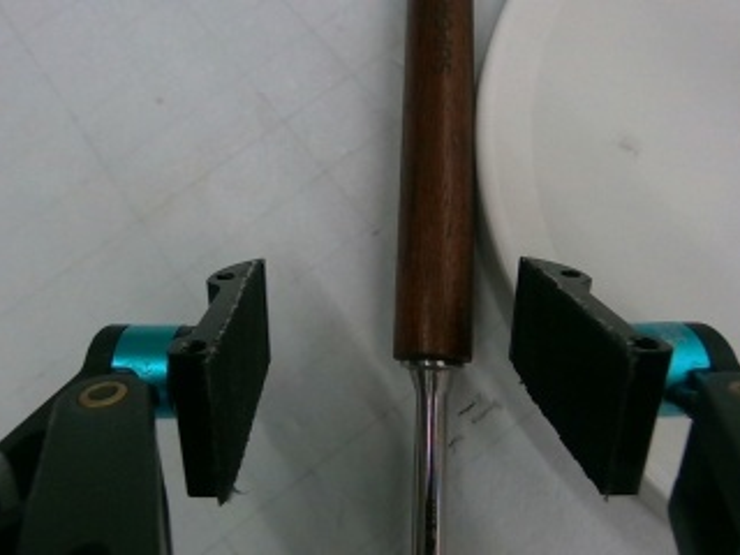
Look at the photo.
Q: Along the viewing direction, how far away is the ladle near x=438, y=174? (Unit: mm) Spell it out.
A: One hundred fifteen millimetres
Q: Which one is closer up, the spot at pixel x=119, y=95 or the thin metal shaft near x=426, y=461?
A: The thin metal shaft near x=426, y=461
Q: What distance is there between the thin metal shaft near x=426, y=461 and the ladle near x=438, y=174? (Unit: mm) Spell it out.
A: Sixty-three millimetres
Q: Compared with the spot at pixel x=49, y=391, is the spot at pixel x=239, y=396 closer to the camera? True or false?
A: True
